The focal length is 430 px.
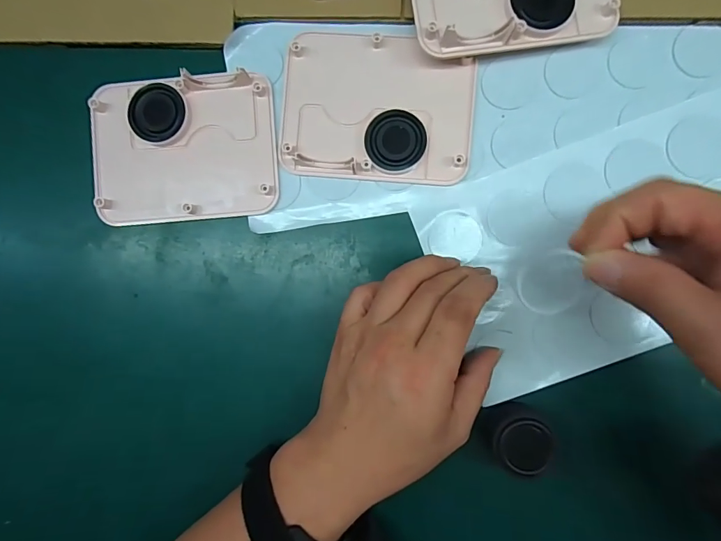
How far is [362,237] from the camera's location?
0.949 ft

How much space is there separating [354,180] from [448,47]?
0.10 m

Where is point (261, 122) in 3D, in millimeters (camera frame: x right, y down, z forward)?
(-67, -100, 290)

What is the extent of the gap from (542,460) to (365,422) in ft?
0.37

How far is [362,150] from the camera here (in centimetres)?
27.9

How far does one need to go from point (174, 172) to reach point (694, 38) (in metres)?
0.35

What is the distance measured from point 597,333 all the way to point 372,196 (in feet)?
0.56

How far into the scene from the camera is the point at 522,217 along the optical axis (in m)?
0.28

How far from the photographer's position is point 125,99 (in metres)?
0.29

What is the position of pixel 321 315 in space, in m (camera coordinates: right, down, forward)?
(-0.026, 0.030, 0.286)

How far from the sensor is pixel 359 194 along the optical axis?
0.949 ft

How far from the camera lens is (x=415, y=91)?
0.936 ft

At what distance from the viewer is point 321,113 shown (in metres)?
0.29

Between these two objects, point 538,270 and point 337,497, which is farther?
point 538,270

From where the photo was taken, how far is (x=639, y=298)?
0.19 meters

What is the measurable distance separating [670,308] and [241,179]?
0.25 m

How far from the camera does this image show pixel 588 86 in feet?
0.93

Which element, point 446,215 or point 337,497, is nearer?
point 337,497

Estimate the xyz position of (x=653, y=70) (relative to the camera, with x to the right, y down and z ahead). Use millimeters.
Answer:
(190, -130, 279)

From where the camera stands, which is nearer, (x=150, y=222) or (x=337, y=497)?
(x=337, y=497)

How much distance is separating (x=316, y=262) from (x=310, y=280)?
1.3cm
